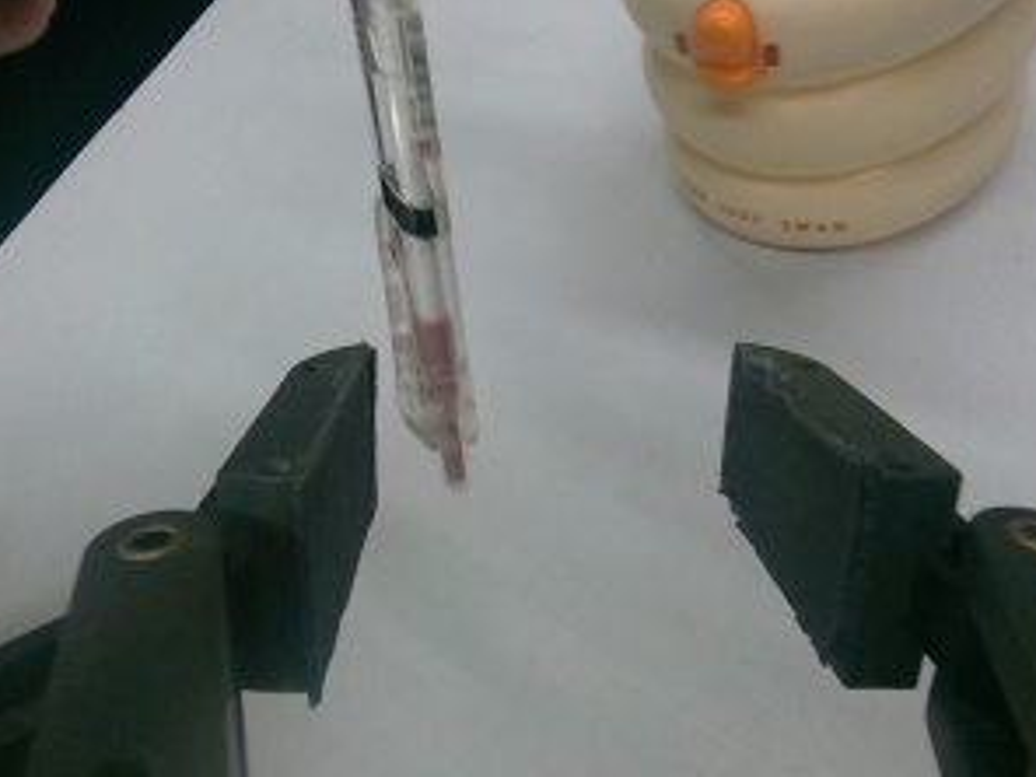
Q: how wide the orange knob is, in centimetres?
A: about 1.6 centimetres
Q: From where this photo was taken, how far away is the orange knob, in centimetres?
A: about 17.1 centimetres
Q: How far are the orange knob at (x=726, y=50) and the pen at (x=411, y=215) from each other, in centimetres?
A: about 8.9 centimetres
